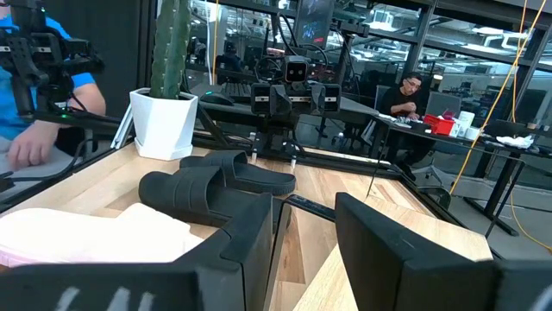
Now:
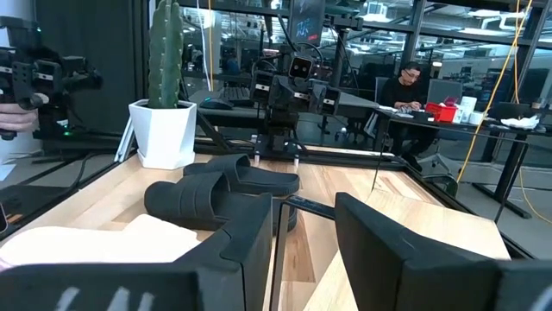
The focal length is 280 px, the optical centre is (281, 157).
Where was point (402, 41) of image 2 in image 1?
[405, 52]
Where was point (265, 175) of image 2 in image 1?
[261, 174]
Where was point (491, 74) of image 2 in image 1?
[489, 91]
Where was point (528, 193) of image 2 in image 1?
[517, 211]
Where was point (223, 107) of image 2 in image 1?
[224, 102]
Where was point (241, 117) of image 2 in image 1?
[240, 114]
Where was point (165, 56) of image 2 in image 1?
[170, 46]
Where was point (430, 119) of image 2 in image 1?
[428, 131]
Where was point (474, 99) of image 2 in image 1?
[472, 115]
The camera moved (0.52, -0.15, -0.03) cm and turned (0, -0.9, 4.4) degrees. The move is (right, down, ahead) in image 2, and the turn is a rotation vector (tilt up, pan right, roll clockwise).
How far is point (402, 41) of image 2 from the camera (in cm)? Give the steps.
Same point in image 1: (405, 52)
Lens distortion: small
Without the rotation = (405, 52) rotated by (0, 0.9, -4.4) degrees = (402, 42)
Parallax in y = 42 - 41 = 1 px, too small to triangulate
Estimated depth ≈ 396.9 cm
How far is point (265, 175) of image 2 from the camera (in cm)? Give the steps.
Same point in image 1: (261, 174)
Lens distortion: small
Without the rotation = (261, 174) rotated by (0, 0.9, -4.4) degrees = (267, 175)
Parallax in x = 267 - 265 = 2 px, too small to triangulate
Estimated depth ≈ 58.7 cm
